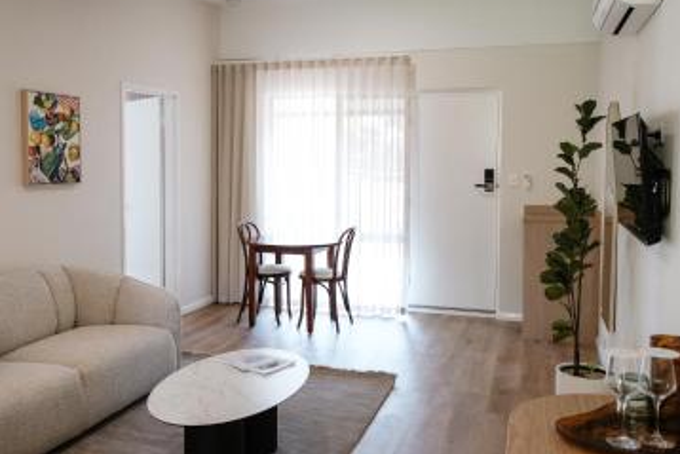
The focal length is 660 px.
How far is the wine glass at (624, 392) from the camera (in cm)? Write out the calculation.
Edges: (625, 348), (624, 450)
True size ≈ 24.1 cm
Size in the image = √((625 - 624)² + (450 - 348)²) = 102 px
Depth = focal length × true size / size in the image = 660 × 24.1 / 102 = 155.9 cm
